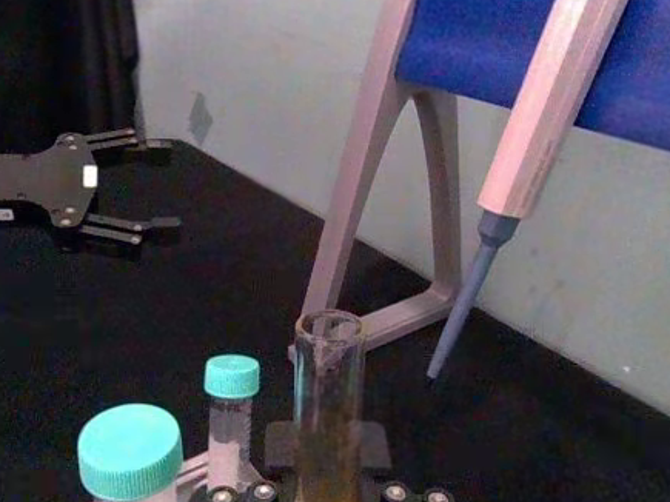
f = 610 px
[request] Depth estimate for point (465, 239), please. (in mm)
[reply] Looks like 516 millimeters.
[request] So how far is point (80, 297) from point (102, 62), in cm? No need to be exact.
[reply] Best guess: 56 centimeters.
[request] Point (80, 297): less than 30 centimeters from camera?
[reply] no
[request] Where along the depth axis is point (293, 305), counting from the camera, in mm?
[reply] It's 508 millimeters away.
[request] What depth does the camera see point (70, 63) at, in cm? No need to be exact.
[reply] Approximately 91 centimeters.
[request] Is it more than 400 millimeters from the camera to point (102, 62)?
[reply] yes
